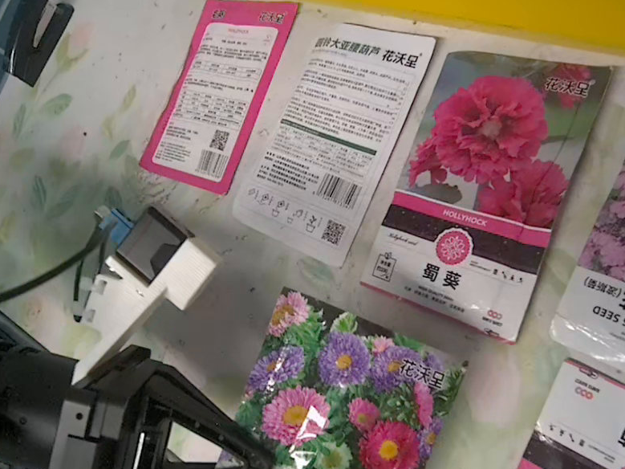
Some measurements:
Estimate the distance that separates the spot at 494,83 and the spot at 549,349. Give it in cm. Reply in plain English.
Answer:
A string stretched from the spot at 494,83 to the spot at 549,349 would measure 17.1 cm.
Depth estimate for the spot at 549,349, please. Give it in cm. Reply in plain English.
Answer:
Measured from the camera, the spot at 549,349 is 32.1 cm away.
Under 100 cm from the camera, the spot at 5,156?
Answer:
yep
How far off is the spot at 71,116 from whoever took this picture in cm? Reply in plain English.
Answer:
The spot at 71,116 is at a depth of 60.1 cm.
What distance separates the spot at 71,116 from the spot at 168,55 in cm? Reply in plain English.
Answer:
Measured point to point, the spot at 71,116 and the spot at 168,55 are 14.0 cm apart.
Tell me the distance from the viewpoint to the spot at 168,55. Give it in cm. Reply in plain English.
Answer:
The distance from the camera to the spot at 168,55 comes out to 55.3 cm.
